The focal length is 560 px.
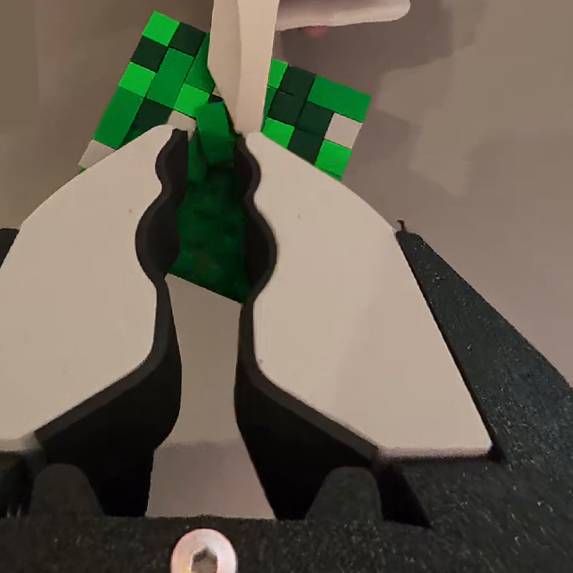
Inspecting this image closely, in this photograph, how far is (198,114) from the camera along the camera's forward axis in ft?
0.455

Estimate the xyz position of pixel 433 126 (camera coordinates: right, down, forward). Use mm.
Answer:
(62, -71, 243)

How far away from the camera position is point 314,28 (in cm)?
17.7

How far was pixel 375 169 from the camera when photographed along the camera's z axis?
0.794 feet

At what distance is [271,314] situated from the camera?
0.267 ft

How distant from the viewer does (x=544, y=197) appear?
0.245m

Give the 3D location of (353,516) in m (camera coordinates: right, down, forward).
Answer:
(0.006, 0.022, 0.063)

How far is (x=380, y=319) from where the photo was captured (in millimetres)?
83

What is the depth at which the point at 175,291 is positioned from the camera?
0.784 feet

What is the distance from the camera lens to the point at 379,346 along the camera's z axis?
0.080m

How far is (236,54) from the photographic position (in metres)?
0.127
